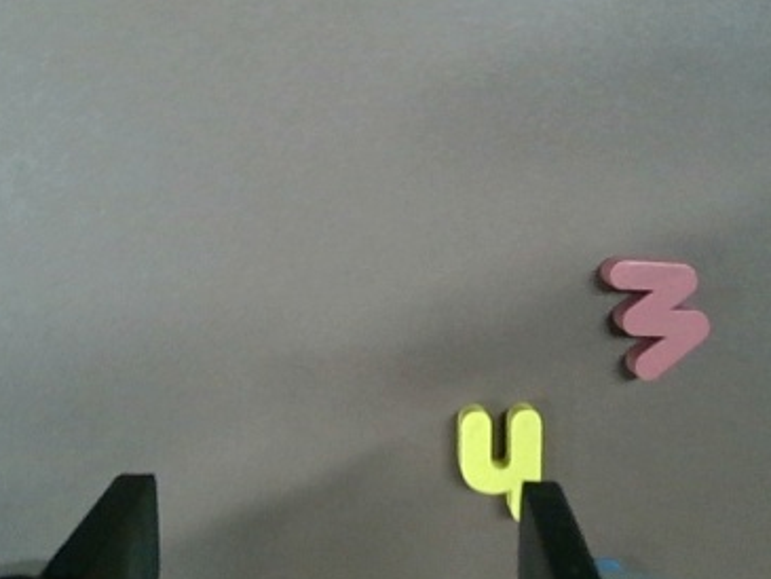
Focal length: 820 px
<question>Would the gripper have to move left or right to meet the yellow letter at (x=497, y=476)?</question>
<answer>right</answer>
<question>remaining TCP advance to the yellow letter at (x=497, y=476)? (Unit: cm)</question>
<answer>6.8 cm</answer>
